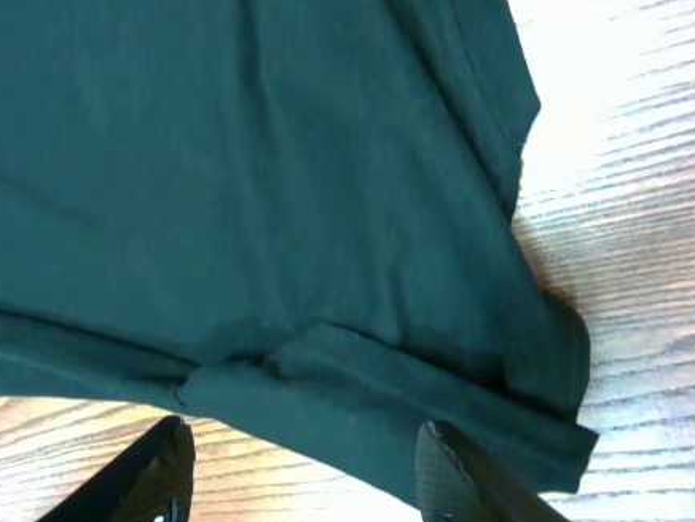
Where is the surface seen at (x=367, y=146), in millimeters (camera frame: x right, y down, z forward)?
(9, -52, 237)

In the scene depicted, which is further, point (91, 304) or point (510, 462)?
point (91, 304)

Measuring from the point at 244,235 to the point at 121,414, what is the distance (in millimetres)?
156

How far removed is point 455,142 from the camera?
22.4 centimetres

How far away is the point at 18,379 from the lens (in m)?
0.338

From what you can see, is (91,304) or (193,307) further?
(91,304)

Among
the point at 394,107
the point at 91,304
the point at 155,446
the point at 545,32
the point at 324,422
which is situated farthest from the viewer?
the point at 91,304

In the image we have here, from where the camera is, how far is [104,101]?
0.280 m

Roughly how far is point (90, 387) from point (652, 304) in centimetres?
30.5

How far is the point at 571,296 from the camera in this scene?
8.81 inches

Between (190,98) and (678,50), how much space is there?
212 millimetres

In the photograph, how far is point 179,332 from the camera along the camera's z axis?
29.4 cm

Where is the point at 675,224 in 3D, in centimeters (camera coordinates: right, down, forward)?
(12.4, -1.4, 20.7)

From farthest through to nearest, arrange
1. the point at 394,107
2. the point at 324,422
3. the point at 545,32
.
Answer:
1. the point at 324,422
2. the point at 394,107
3. the point at 545,32

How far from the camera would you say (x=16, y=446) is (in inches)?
14.45

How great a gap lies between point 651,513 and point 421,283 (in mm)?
135

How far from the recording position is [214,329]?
0.937ft

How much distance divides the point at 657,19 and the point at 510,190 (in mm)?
78

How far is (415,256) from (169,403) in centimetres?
16.4

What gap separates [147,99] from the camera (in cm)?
27.1

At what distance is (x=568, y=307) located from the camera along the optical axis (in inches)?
8.84

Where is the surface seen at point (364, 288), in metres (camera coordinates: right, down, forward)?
(0.008, 0.013, 0.251)
